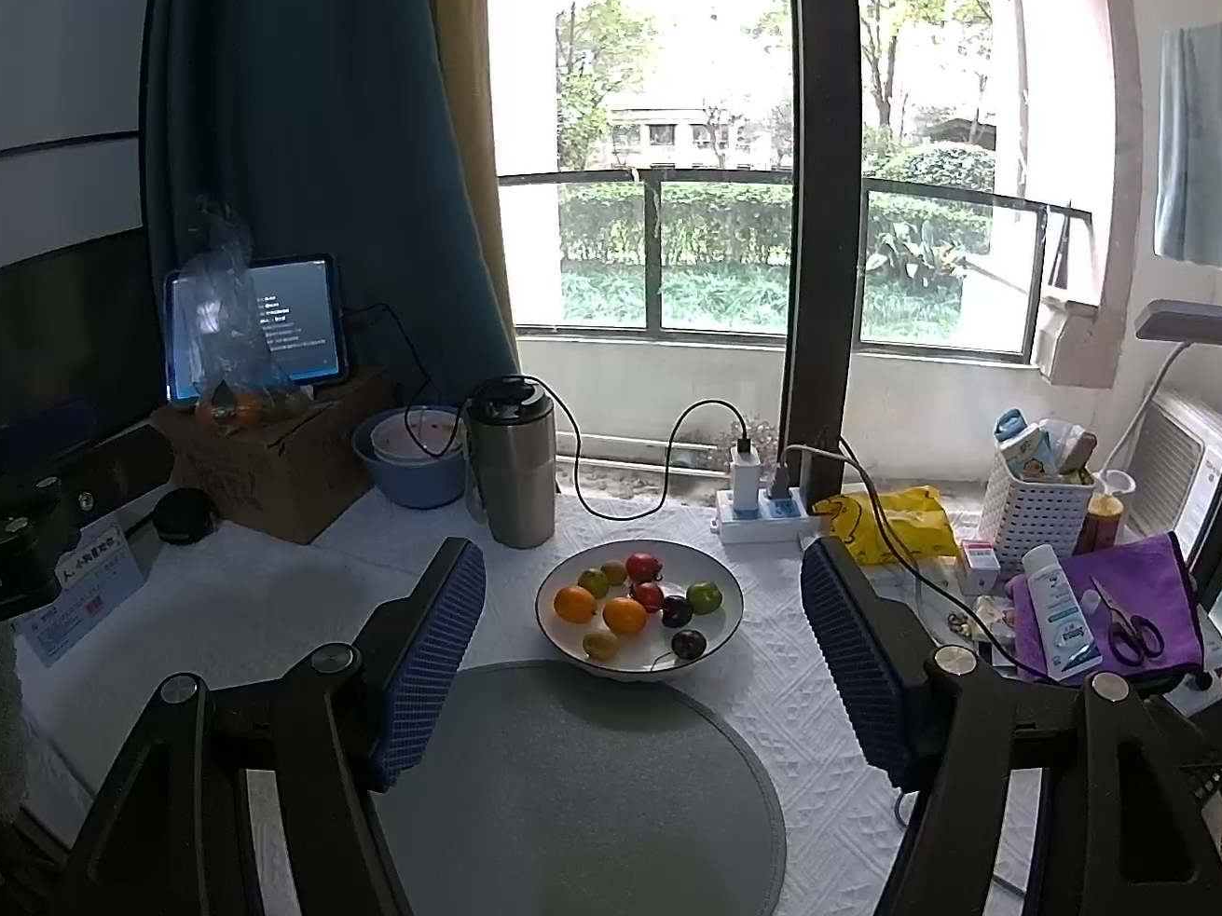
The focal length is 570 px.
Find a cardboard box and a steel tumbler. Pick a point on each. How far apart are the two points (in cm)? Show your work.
Cardboard box: at (279, 450), depth ≈ 49.4 cm
Steel tumbler: at (512, 464), depth ≈ 53.8 cm
Offset in the image plane ≈ 24.2 cm
Depth offset = 53.8 - 49.4 = 4.4 cm
Total distance = √(offset in the image plane² + depth offset²) = √(24.2² + 4.4²) = 24.6 cm
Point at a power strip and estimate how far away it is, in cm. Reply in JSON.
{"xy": [763, 501], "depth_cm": 60.9}
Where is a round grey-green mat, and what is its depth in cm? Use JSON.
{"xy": [577, 818], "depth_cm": 28.8}
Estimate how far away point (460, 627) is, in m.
0.11
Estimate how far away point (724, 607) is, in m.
0.47
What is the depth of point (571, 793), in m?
0.31
